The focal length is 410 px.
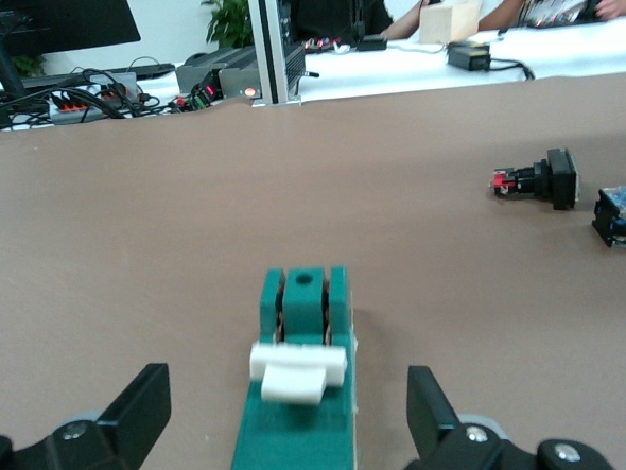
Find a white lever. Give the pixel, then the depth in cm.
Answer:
(298, 369), 16.5 cm

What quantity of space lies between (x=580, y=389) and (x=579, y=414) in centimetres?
1.4

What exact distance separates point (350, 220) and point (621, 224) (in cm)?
18.8

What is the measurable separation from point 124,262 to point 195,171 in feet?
0.58

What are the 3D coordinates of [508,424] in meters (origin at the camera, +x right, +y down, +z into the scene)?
(0.086, 0.083, 0.179)

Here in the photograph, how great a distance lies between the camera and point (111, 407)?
4.70 inches

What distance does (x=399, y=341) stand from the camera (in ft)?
0.74

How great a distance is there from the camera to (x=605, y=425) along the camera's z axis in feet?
0.57

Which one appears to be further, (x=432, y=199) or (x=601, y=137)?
(x=601, y=137)

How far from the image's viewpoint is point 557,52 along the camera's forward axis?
887 millimetres

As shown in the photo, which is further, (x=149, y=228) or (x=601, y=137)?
(x=601, y=137)

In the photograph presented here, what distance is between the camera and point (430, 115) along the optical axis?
565mm

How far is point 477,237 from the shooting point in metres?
0.30

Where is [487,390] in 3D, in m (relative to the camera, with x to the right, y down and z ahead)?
(0.083, 0.074, 0.194)

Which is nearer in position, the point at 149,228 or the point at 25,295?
the point at 25,295

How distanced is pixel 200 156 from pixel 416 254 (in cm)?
32.2

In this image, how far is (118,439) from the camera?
114 mm

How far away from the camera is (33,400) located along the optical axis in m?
0.21
